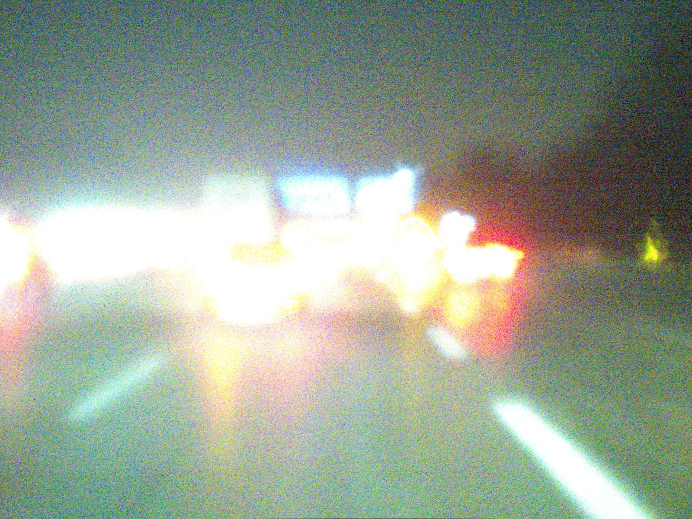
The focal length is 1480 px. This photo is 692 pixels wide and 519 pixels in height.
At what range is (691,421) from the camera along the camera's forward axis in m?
12.5

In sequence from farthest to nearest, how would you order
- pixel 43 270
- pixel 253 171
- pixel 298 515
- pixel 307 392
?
pixel 253 171, pixel 43 270, pixel 307 392, pixel 298 515

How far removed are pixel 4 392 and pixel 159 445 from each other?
152 inches

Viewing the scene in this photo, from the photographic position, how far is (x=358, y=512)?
324 inches

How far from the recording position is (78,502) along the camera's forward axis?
862 centimetres

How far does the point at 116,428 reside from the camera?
1180 centimetres

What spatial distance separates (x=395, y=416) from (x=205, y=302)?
9.51 m

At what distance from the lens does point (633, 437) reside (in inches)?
458

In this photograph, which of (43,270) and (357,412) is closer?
(357,412)

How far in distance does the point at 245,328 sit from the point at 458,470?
1226 centimetres

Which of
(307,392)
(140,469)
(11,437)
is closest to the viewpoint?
(140,469)

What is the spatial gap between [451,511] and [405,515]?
28 cm

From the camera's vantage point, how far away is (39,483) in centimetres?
910

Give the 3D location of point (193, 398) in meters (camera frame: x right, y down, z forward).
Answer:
(-1.42, 1.29, 13.86)

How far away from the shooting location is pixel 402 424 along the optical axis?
39.9 feet

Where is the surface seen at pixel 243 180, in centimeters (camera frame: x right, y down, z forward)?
(-394, -301, 5705)

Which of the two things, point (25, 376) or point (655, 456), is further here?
point (25, 376)

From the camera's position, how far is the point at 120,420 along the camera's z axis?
12597 mm

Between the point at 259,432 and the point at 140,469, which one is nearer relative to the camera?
the point at 140,469

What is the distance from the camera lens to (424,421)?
487 inches

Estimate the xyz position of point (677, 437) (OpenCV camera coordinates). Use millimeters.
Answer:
(2635, 1408, 11759)

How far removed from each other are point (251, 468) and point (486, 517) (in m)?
2.23

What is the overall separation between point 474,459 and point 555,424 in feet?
5.87
